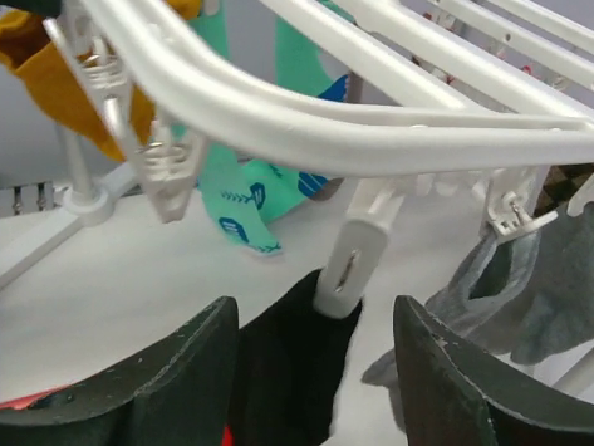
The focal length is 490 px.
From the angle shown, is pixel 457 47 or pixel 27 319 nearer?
pixel 457 47

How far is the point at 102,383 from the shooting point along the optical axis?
84 mm

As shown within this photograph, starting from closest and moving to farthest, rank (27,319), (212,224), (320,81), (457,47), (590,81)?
(457,47) → (590,81) → (320,81) → (27,319) → (212,224)

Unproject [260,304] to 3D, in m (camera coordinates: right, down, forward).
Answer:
(-0.044, 0.102, 0.613)

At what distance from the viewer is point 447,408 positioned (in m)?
0.09

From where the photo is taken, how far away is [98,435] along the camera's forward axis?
59 mm

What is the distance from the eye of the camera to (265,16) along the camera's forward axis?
688 mm

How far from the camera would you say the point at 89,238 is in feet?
2.14

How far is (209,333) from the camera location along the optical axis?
112 millimetres

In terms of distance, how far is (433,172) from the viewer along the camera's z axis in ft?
0.43

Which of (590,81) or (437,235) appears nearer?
(590,81)

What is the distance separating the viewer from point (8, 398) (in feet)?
1.69

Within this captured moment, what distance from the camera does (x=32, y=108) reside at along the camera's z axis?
680mm

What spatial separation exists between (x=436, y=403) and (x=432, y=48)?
0.667 feet

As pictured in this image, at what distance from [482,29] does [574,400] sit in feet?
1.01

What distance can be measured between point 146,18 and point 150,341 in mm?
490

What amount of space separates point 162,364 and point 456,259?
25.60 inches

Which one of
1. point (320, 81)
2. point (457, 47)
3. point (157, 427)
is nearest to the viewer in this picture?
point (157, 427)

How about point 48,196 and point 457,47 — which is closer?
point 457,47

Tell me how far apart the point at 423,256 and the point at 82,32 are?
54.7 centimetres

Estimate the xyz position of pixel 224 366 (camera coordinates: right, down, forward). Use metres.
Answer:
(-0.019, 0.037, 0.128)

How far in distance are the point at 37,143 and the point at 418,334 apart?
737 millimetres

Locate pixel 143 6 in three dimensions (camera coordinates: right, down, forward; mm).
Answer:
(-43, -61, 144)
